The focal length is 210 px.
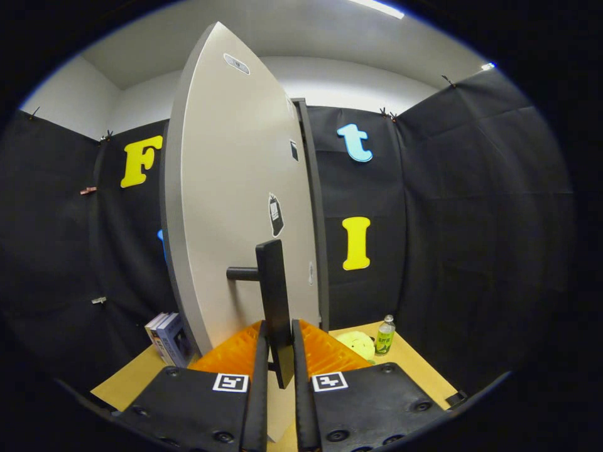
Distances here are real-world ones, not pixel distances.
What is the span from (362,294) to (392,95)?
163.6cm

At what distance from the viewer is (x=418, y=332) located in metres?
0.957

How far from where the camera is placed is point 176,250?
0.103 meters

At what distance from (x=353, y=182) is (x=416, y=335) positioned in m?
1.142

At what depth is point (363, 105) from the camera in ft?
3.644

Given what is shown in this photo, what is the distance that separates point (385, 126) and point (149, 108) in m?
1.534

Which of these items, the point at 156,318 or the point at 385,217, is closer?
the point at 156,318

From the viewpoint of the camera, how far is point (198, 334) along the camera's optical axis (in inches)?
4.05

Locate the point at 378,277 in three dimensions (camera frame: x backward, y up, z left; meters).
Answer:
(-1.123, -0.343, -0.460)

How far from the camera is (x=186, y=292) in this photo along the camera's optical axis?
10.3 centimetres

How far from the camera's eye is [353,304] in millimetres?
1107

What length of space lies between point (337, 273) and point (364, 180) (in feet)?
1.983

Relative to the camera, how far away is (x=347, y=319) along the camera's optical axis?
1105 mm

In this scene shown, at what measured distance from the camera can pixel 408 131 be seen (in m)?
1.008

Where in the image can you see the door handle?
(274, 301)

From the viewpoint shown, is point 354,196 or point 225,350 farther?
point 354,196

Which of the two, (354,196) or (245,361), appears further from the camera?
(354,196)

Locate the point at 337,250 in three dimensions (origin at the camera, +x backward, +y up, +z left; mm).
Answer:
(-1080, -150, -194)
